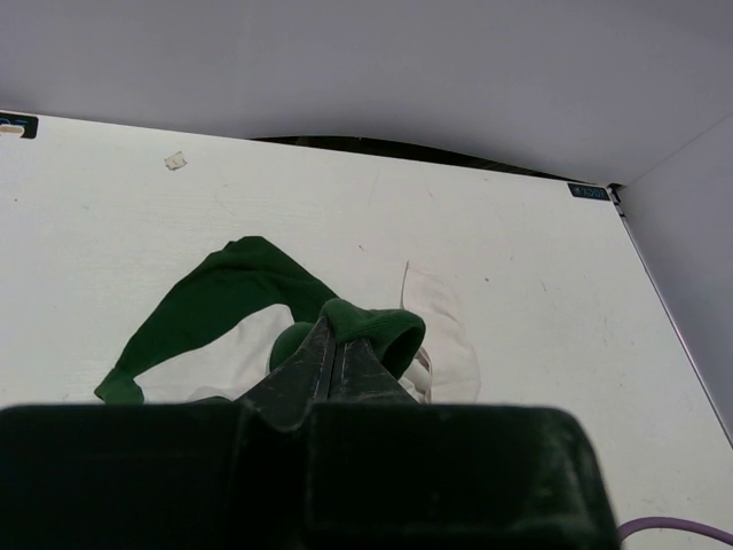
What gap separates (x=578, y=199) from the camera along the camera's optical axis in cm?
87.5

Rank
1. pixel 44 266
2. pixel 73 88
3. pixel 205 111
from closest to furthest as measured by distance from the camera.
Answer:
pixel 44 266, pixel 73 88, pixel 205 111

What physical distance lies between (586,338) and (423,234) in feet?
1.029

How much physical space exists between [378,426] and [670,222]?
105.2cm

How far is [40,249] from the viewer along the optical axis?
0.471 metres

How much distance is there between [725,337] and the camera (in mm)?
796

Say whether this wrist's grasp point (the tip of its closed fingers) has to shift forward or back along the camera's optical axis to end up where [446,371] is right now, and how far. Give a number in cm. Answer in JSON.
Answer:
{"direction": "forward", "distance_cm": 38.2}

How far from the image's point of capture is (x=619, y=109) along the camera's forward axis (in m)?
0.745

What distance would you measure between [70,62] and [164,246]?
23.2cm

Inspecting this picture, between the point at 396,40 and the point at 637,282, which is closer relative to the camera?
the point at 396,40

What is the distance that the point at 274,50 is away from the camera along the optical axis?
0.554 m

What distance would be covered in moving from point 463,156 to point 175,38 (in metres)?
0.509

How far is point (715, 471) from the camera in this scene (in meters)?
0.687

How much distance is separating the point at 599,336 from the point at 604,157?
36.6cm

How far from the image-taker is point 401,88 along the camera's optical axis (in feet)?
2.127

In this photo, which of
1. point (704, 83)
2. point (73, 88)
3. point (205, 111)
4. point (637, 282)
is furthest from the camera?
point (637, 282)

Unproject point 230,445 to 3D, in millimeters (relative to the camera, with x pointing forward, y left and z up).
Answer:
(39, 11, -15)

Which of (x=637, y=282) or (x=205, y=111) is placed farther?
(x=637, y=282)

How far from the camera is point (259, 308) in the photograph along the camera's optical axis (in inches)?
20.68

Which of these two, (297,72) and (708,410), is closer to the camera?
(297,72)

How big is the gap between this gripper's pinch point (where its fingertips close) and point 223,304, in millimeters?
390

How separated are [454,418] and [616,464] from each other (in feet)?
2.399

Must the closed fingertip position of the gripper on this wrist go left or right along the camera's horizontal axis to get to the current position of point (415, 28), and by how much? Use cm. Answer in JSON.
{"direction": "right", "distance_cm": 7.7}

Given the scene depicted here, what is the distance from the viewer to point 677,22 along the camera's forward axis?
60.2 centimetres

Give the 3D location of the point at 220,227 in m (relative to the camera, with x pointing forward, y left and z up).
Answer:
(0.560, 0.171, 0.065)

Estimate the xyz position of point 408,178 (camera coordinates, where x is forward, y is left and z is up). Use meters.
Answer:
(0.723, -0.081, 0.162)

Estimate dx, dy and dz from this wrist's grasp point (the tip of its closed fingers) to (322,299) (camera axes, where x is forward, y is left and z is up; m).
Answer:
(0.401, 0.038, -0.008)
